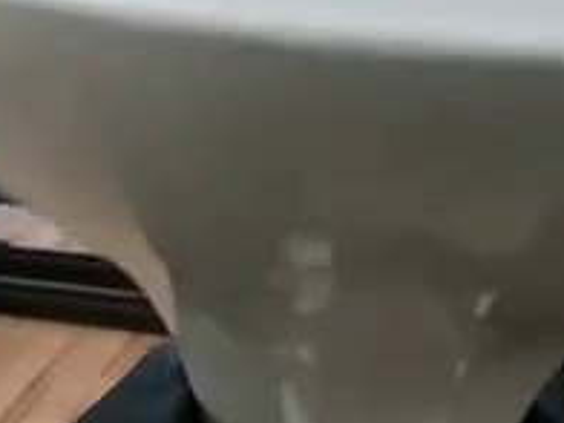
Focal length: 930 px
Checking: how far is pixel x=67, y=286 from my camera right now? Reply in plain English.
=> The camera sees pixel x=67, y=286 at a depth of 71.7 cm.
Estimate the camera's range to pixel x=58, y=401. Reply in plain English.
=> The scene depth at pixel x=58, y=401 is 60.1 cm.
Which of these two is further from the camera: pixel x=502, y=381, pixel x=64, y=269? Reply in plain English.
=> Of pixel x=502, y=381 and pixel x=64, y=269, the camera is farther from pixel x=64, y=269.
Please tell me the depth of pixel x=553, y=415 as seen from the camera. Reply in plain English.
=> The scene depth at pixel x=553, y=415 is 8.6 cm.
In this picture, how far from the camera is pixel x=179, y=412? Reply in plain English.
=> In camera coordinates, pixel x=179, y=412 has a depth of 8.7 cm.
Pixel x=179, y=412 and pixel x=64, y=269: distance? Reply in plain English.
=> Measured in 3D, the distance from pixel x=179, y=412 to pixel x=64, y=269 is 67.5 cm.
